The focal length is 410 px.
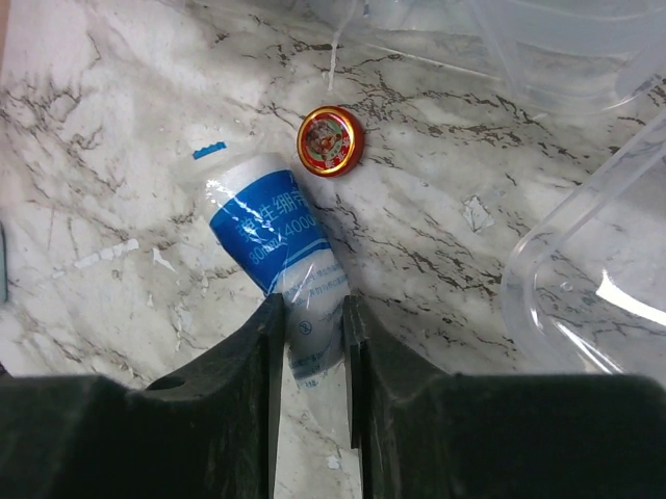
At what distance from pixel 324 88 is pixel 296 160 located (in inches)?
1.17

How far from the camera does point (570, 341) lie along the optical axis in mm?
130

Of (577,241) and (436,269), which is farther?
(436,269)

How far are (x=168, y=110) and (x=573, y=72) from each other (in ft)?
0.555

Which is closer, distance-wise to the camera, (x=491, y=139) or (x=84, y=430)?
(x=84, y=430)

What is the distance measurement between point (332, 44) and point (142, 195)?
125 mm

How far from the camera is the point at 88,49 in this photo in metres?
0.215

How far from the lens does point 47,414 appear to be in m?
0.032

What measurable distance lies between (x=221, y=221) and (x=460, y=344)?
96 mm

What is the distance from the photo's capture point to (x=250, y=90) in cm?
17.2

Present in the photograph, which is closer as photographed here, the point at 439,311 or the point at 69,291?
the point at 439,311

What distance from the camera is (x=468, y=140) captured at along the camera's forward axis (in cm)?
13.6

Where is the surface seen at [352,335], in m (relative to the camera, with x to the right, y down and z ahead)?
(0.004, 0.022, 0.106)

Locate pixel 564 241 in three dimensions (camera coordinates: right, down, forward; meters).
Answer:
(0.072, -0.003, 0.127)

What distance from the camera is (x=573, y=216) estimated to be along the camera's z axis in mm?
125

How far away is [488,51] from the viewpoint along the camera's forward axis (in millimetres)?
129

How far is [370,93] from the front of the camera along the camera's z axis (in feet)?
0.488

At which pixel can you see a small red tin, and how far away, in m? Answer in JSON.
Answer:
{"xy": [331, 142], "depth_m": 0.150}
